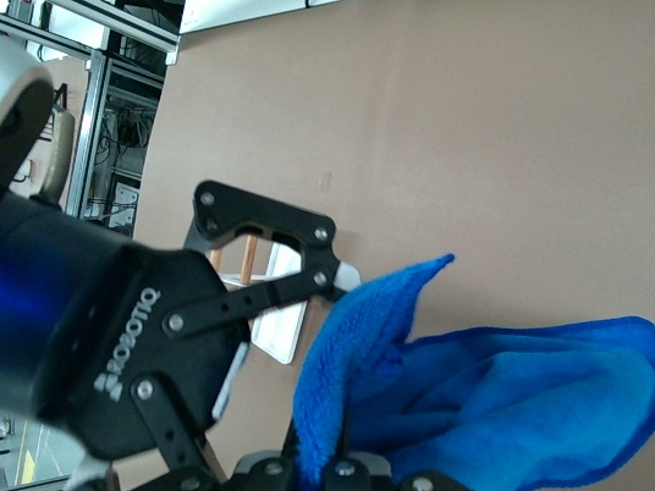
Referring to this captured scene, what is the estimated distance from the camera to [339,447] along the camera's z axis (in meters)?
0.129

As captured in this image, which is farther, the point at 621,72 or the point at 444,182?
the point at 444,182

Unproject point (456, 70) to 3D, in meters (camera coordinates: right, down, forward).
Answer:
(0.160, -0.217, 0.583)

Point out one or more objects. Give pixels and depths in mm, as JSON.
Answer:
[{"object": "cloth", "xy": [511, 395], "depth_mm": 180}]

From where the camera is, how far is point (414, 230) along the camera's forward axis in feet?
1.966

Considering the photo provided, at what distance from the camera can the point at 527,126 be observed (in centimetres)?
50.6

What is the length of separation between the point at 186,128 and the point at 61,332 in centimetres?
101.1

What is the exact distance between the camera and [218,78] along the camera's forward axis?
1.019 meters

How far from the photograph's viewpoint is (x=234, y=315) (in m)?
0.190

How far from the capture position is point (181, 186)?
42.77 inches

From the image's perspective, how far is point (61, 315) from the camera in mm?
163

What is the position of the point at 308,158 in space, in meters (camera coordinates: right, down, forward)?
(-0.029, -0.140, 0.771)

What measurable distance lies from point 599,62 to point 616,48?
0.018 meters

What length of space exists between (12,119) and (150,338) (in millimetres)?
85

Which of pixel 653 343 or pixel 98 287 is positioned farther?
pixel 653 343

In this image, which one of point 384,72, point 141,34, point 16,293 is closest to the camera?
point 16,293

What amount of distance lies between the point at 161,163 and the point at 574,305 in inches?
39.60

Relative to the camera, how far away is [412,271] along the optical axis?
166 mm
